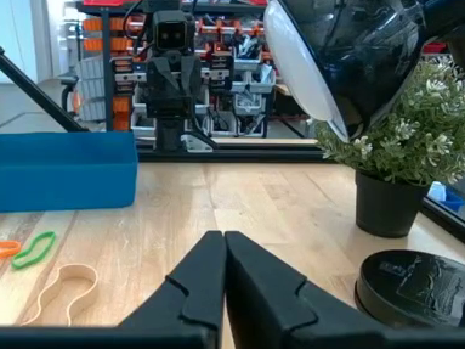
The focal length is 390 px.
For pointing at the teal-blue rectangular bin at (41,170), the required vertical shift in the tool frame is down.
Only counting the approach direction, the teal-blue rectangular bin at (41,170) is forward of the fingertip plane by 386 mm.
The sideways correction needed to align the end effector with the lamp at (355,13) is 97 mm right.
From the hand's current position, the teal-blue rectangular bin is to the left.
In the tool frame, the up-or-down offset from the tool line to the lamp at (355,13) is 66 mm up.
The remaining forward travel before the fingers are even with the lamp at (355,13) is 169 mm.
